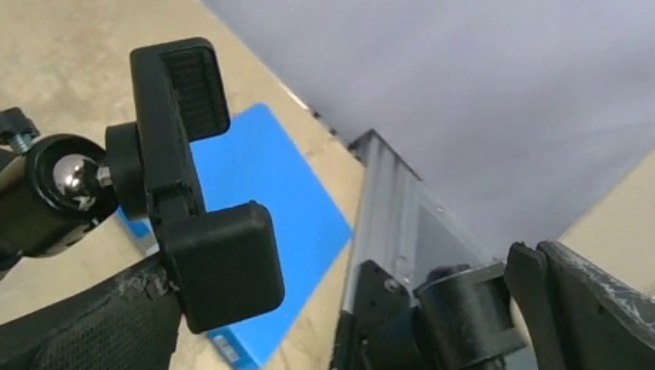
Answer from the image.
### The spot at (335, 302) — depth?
Its depth is about 56.3 cm.

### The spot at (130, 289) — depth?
Its depth is about 12.1 cm.

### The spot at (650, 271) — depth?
Its depth is about 15.4 cm.

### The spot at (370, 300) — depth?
Its depth is about 58.2 cm.

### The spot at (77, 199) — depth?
Its depth is about 18.1 cm.

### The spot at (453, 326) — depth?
Its depth is about 45.8 cm.

